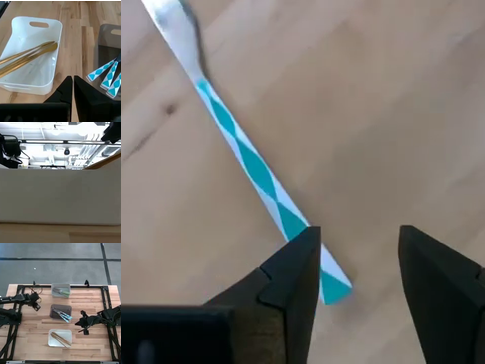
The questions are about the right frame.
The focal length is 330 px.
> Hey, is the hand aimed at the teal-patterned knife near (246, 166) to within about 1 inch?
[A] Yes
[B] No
B
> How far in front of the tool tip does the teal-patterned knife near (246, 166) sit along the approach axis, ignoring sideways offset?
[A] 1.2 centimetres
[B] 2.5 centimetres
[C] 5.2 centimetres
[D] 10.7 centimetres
C
